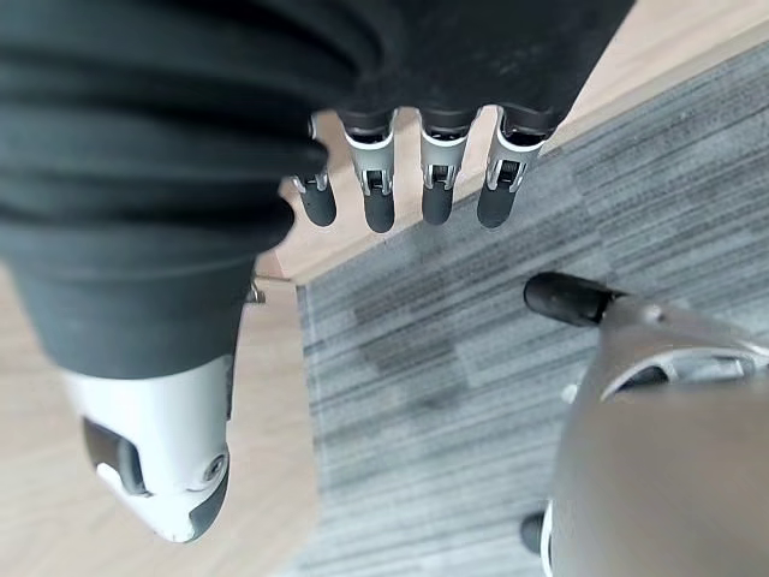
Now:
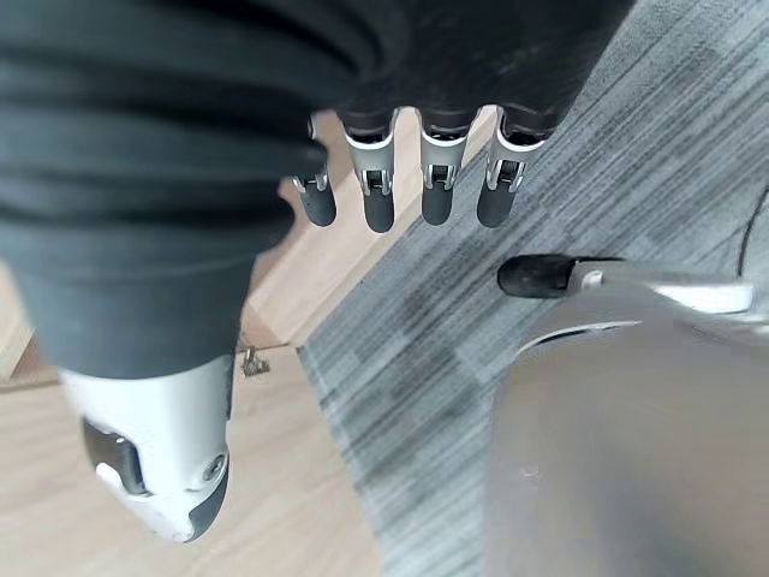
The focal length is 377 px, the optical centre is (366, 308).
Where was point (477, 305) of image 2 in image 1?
[494, 309]
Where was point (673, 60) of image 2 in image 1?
out of view
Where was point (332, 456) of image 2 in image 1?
[300, 405]
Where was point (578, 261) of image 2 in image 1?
[616, 298]
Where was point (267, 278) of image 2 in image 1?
hidden
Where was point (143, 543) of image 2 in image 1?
hidden
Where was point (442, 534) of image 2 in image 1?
[382, 509]
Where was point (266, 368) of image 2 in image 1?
[261, 299]
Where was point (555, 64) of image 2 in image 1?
on the gripper
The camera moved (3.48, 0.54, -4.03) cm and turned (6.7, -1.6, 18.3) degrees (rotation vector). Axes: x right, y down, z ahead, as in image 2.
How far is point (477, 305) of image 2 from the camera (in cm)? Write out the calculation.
In image 1: (494, 309)
Lens distortion: small
Corrected for the turn = (494, 309) rotated by (-6.7, 1.6, -18.3) degrees = (507, 310)
Parallax in x = 507 − 477 = 30 px
Pixels from centre = 507 − 366 = 141 px
Depth = (focal length × move right − pixels from centre × move ahead) ÷ parallax = (377 × 3.48 − 141 × (-4.03)) ÷ 30 = (1311.96 − (-568.23)) ÷ 30 = 1880.19 ÷ 30 = 62.7 cm
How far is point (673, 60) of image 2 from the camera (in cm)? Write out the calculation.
In image 1: out of view, so can't triangulate
Estimated depth ≈ 51.3 cm
